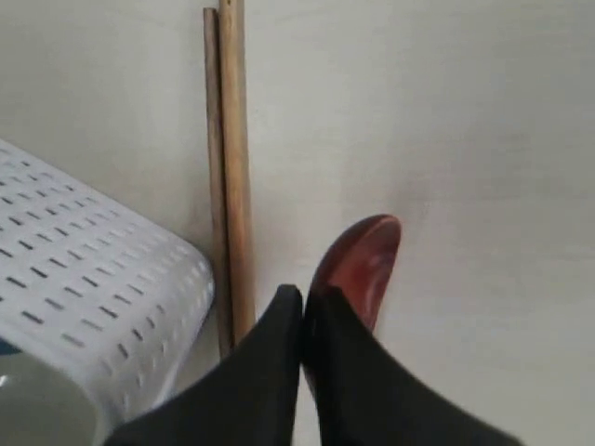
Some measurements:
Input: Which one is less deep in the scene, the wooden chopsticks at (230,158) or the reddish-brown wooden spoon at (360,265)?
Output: the reddish-brown wooden spoon
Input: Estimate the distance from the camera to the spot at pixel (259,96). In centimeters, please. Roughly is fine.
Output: ~16 centimeters
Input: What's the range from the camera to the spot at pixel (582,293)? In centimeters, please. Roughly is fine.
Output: ~16 centimeters
